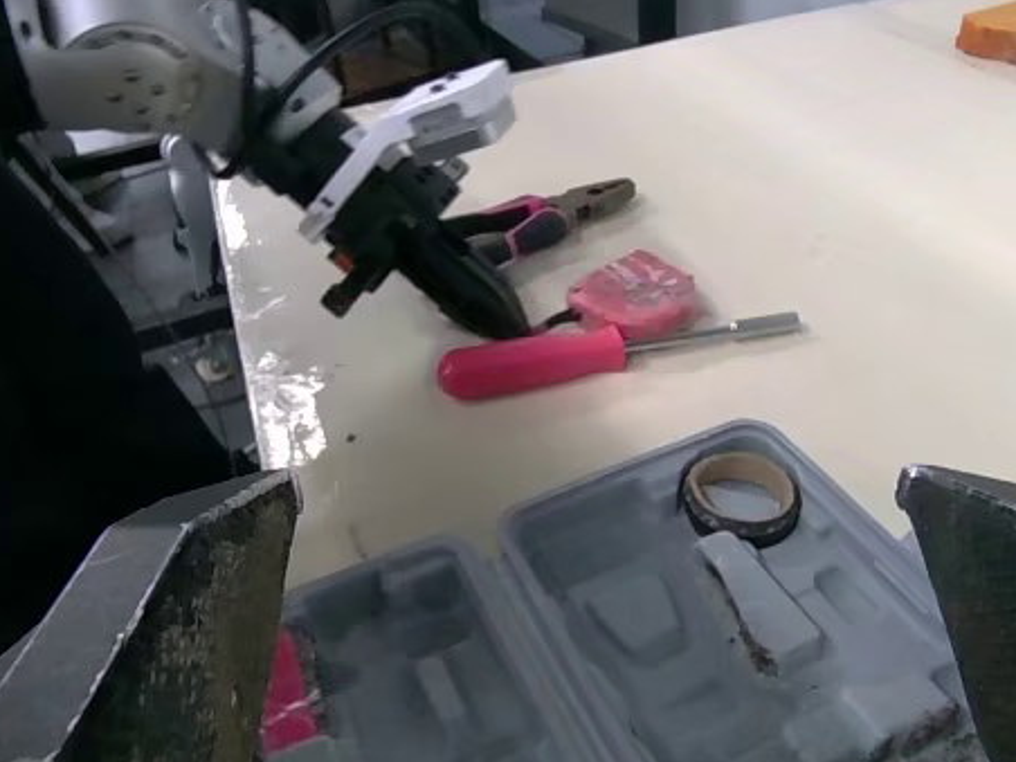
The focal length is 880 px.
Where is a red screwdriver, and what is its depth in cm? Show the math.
Position in the image: (502, 367)
Edges: (438, 380), (797, 315)
Apparent span = sqrt((797 - 438)**2 + (380 - 315)**2) = 365 px
Actual span ~ 17.7 cm
Distance = focal length * actual span / apparent span = 880 * 17.7 / 365 = 42.7 cm
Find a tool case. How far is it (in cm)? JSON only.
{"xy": [646, 754], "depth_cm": 25.0}
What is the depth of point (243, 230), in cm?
56.5
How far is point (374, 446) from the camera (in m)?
0.385
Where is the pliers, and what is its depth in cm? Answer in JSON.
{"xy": [527, 225], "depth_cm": 48.9}
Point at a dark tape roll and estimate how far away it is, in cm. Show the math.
Position in the image: (751, 468)
Edges: (681, 482), (799, 510)
Apparent span = sqrt((799 - 681)**2 + (510 - 482)**2) = 121 px
Actual span ~ 4.3 cm
Distance = focal length * actual span / apparent span = 880 * 4.3 / 121 = 31.3 cm
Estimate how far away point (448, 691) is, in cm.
27.3
